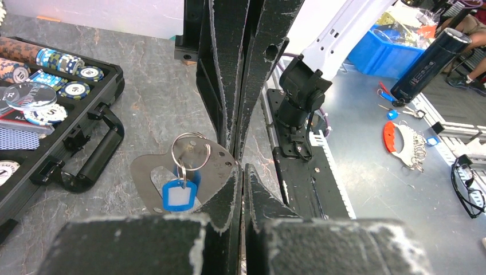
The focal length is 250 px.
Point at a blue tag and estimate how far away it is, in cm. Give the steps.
Position in the image: (177, 196)
Edges: (162, 196), (196, 194)
Size in the image = √((196 - 162)² + (196 - 194)²) = 34 px
Real size ≈ 2.2 cm
Depth = focal length · real size / size in the image = 250 · 2.2 / 34 = 16.2 cm
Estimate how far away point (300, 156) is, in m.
0.494
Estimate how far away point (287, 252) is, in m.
0.031
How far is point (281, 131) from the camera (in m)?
0.523
